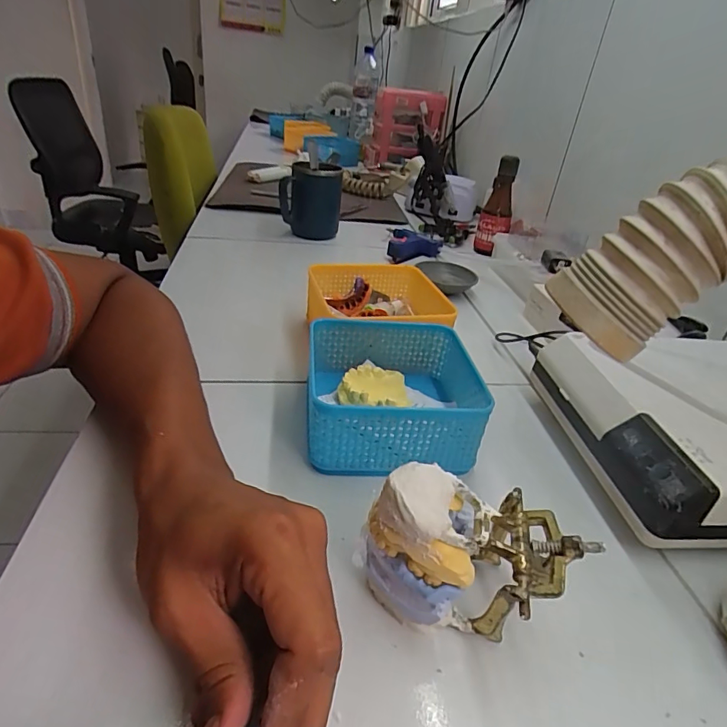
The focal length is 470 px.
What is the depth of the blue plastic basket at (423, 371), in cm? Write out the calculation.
Edges: (306, 399), (494, 399)
Real size: about 15.3 cm
Size in pixels = 494 - 306 = 188 px
Distance = focal length * real size / size in pixels = 470 * 15.3 / 188 = 38.2 cm
